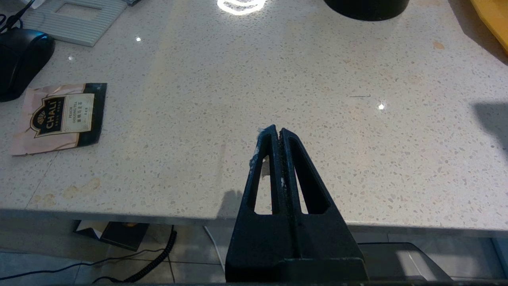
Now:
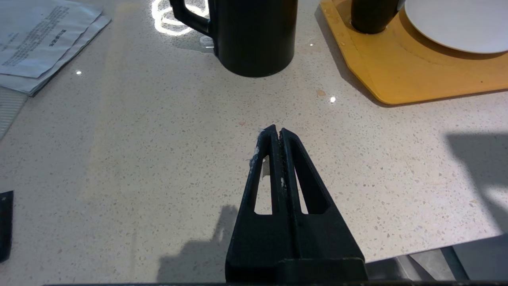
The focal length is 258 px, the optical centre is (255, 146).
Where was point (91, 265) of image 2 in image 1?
[175, 166]
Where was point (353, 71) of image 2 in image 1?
[487, 23]
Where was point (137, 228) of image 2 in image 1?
[226, 140]
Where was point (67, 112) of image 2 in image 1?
[162, 24]
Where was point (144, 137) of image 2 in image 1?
[239, 57]
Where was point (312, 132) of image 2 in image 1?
[427, 83]
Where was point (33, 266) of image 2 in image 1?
[119, 155]
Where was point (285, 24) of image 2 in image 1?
out of view
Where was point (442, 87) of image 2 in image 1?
out of view
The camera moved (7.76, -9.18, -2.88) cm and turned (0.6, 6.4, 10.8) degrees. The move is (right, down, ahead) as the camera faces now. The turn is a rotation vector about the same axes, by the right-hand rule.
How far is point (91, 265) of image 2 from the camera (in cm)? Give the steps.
In image 1: (175, 166)
Lens distortion: small
Without the rotation = (175, 166) rotated by (-0.6, -6.4, -10.8) degrees = (148, 188)
Parallax in y = 188 - 265 = -77 px
Pixels from centre = 188 - 146 = 42 px
Depth = (focal length * move down - pixels from centre * move ahead) / parallax = (258 * (-9.18) - 42 * (-2.88)) / (-77) = (-2368.44 - (-120.96)) / (-77) = -2247.48 / (-77) = 29.2 cm
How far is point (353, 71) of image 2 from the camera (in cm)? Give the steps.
In image 1: (487, 23)
Lens distortion: small
Without the rotation = (487, 23) rotated by (-0.6, -6.4, -10.8) degrees = (415, 1)
Parallax in y = 1 - 71 = -70 px
Pixels from centre = 1 - 146 = -145 px
Depth = (focal length * move down - pixels from centre * move ahead) / parallax = (258 * (-9.18) - (-145) * (-2.88)) / (-70) = (-2368.44 - 417.6) / (-70) = -2786.04 / (-70) = 39.8 cm
